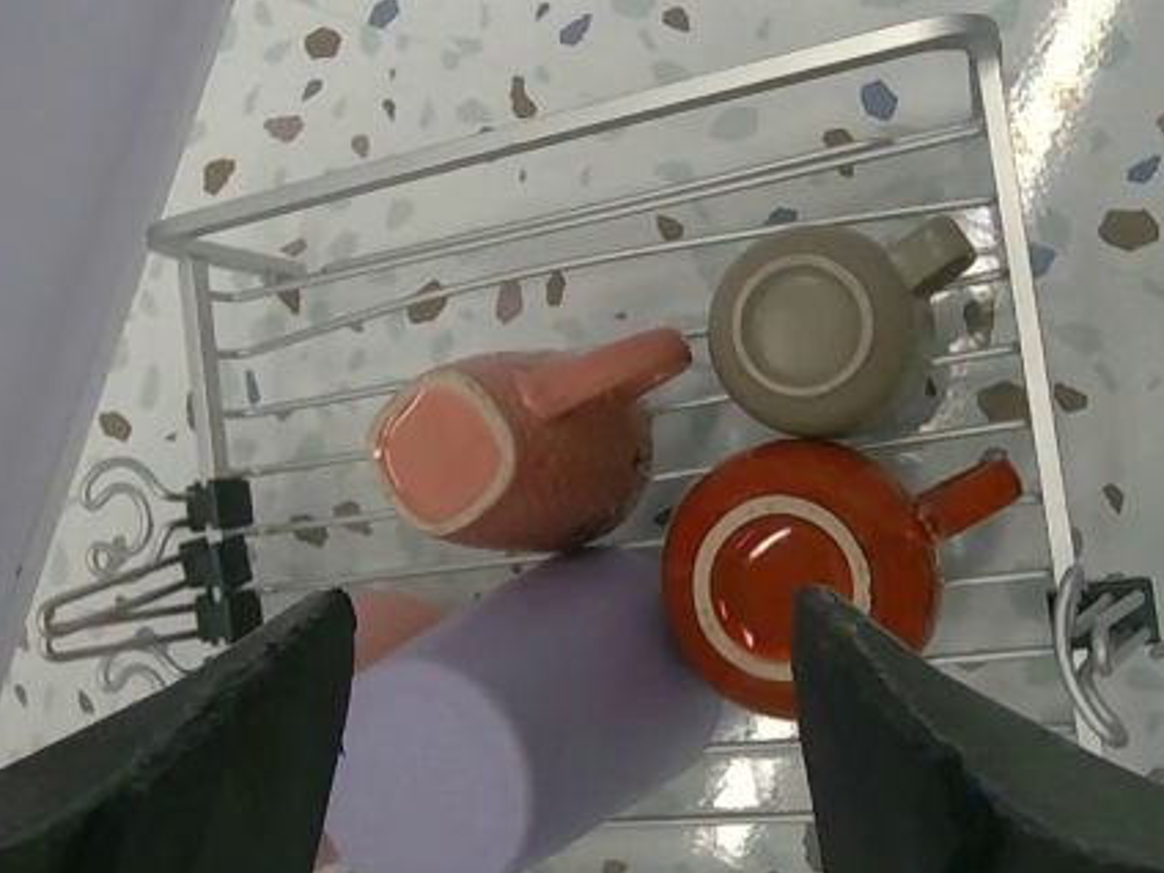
(1) Split the photo with one vertical cut so the lavender tumbler and the beige cup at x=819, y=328 land in different parts: is the beige cup in the left or right part?
Solution: right
(2) Does nudging the beige cup toward the right edge of the picture mean closing in on the lavender tumbler sideways?
Solution: no
(3) If you cropped rows off the bottom of the photo one at a time, which of the beige cup or the lavender tumbler would disappear first?
Solution: the lavender tumbler
